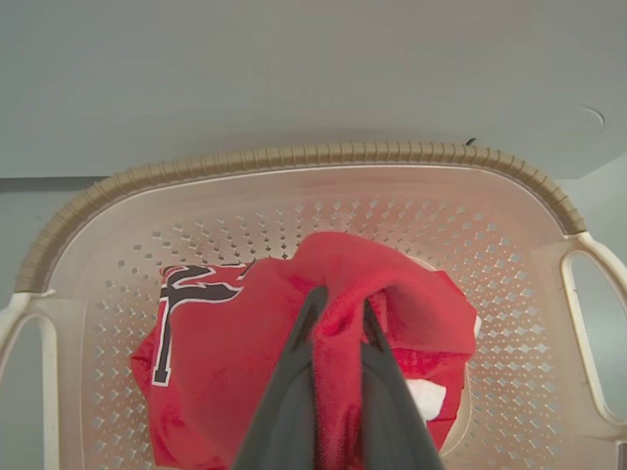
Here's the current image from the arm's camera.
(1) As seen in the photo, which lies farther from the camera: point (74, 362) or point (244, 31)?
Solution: point (74, 362)
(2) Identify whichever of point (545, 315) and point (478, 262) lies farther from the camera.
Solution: point (478, 262)
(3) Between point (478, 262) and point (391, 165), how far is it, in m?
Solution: 0.091 metres
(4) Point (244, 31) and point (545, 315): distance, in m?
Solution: 0.208 metres
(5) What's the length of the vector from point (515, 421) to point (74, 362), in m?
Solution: 0.252 metres
